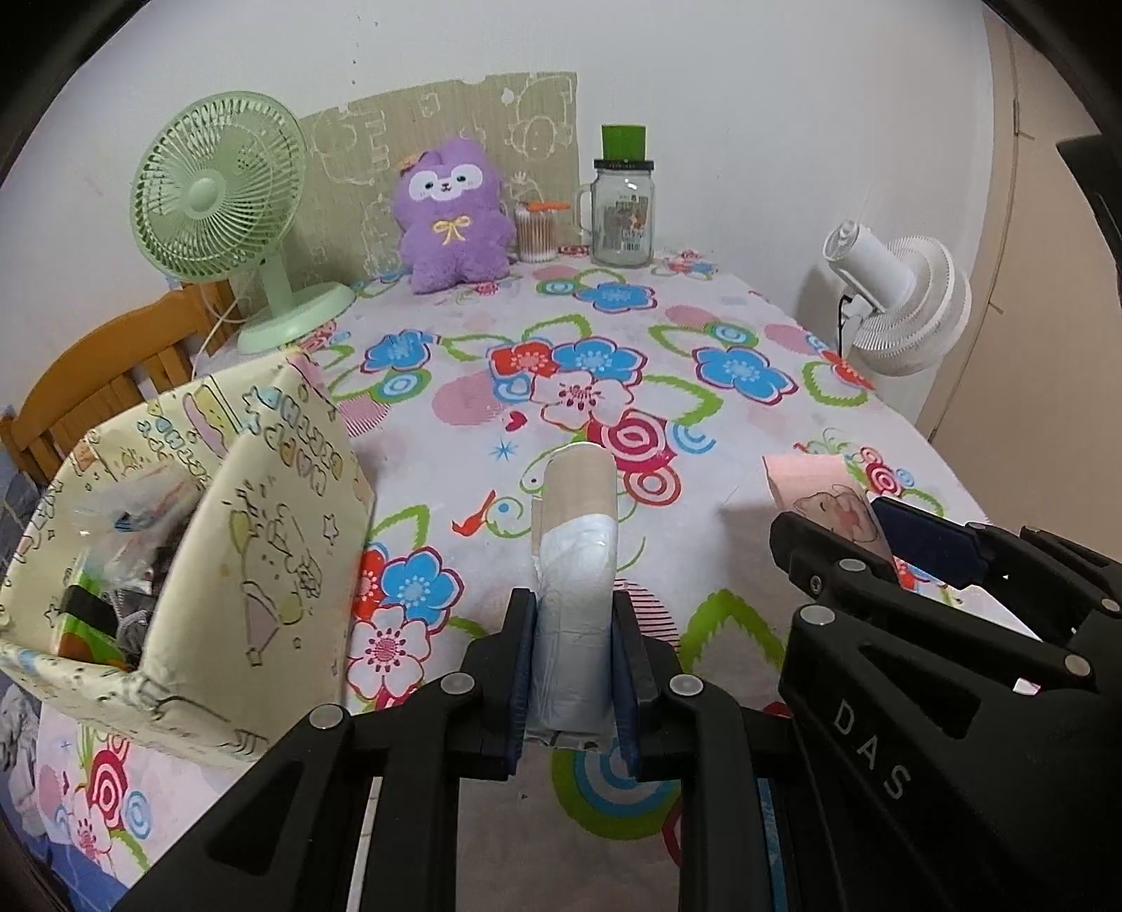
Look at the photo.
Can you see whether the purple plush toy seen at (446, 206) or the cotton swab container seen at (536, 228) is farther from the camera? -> Farther: the cotton swab container
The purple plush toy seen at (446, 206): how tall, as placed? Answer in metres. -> It's 0.159 m tall.
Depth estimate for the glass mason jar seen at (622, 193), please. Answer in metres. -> The camera is 0.413 m from the glass mason jar seen at (622, 193).
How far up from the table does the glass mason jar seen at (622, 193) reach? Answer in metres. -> I'd say 0.123 m.
